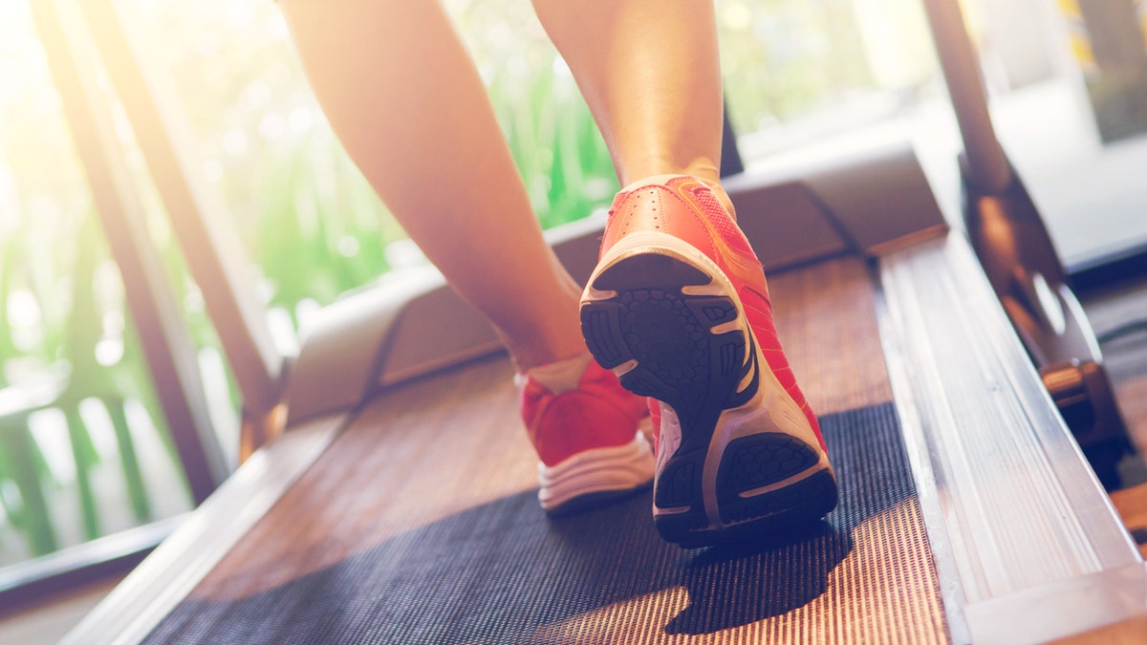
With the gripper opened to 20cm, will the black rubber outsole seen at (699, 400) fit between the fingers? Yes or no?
yes

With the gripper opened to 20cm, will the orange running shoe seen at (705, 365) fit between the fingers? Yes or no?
yes

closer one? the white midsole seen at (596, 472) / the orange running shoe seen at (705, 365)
the orange running shoe

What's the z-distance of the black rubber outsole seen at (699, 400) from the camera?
about 91.1cm

